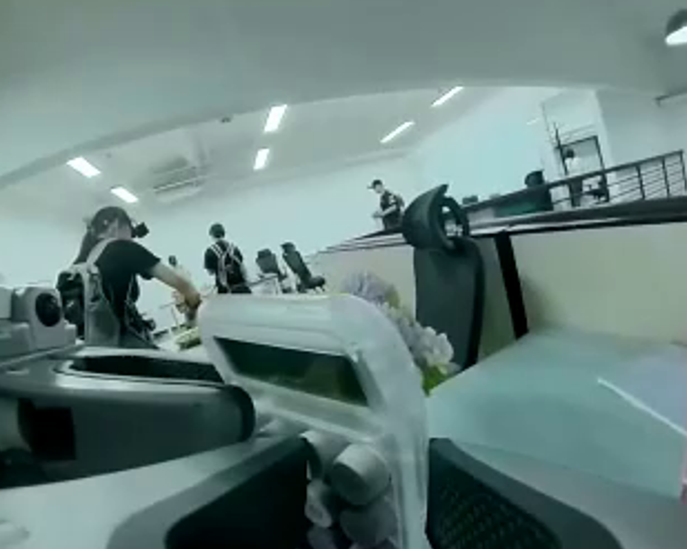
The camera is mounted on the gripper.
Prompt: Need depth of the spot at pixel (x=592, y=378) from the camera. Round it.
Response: about 19 inches

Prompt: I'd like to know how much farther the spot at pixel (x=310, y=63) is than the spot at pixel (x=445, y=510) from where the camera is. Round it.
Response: about 88 inches

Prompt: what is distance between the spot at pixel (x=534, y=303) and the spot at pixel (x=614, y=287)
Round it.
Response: about 9 inches

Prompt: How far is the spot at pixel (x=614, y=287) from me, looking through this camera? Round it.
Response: about 22 inches

